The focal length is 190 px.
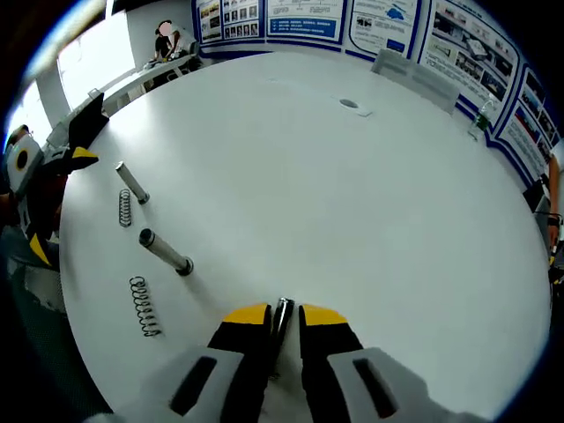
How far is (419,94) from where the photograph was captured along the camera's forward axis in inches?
20.15

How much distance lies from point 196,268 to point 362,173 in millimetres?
198

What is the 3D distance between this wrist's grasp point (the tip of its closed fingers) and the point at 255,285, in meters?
0.030

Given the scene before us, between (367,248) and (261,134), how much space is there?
193 mm

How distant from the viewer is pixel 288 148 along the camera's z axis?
217mm

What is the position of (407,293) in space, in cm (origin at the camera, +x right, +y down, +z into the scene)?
(10.6, 6.6, 12.7)

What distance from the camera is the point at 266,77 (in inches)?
15.57

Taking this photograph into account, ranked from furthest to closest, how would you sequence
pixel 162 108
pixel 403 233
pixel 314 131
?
pixel 162 108 > pixel 314 131 > pixel 403 233

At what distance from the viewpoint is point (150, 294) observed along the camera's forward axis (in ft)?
0.392

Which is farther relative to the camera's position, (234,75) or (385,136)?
(234,75)

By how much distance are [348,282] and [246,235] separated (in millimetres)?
92

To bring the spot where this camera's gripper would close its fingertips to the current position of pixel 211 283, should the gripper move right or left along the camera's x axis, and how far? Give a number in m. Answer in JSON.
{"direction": "left", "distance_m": 0.061}

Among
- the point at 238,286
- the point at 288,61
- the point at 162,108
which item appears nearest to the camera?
the point at 238,286

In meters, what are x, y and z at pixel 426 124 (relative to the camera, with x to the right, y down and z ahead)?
(0.346, -0.229, 0.319)

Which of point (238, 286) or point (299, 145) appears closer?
point (238, 286)

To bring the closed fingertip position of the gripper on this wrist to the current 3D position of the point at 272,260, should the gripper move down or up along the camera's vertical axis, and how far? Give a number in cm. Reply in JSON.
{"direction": "up", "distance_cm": 2.8}

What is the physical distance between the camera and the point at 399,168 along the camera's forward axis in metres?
0.210

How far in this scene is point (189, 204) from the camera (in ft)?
0.555

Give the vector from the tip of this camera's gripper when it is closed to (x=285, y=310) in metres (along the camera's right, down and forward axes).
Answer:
(-0.004, 0.001, -0.011)

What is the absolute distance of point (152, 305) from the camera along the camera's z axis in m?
0.115

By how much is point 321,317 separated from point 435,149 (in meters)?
0.371

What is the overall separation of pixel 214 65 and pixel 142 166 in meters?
0.680

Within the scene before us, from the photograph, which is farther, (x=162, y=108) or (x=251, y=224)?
(x=162, y=108)

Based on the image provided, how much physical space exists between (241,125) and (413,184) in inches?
9.98

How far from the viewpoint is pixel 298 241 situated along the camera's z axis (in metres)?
0.153

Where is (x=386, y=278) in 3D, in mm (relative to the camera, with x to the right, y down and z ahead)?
(85, 52, 135)

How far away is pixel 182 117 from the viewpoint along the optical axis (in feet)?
0.897
